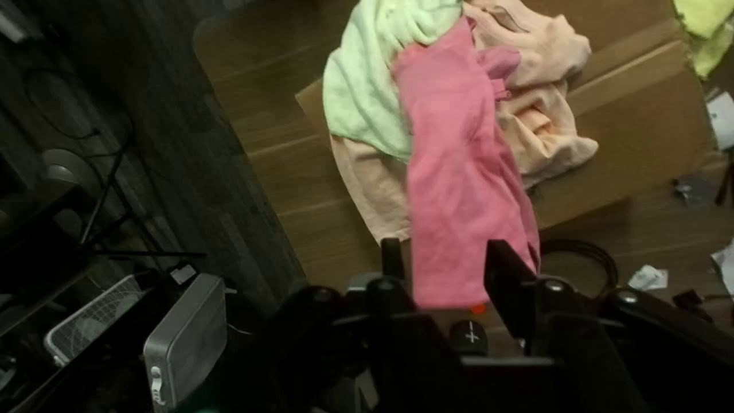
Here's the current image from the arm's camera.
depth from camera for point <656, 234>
92.2 centimeters
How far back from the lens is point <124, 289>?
240.6 centimeters
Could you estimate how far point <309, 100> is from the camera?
60.9 centimeters
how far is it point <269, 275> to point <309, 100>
172.1 centimeters
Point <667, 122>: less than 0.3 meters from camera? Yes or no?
No
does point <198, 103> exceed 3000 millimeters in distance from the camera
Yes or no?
No
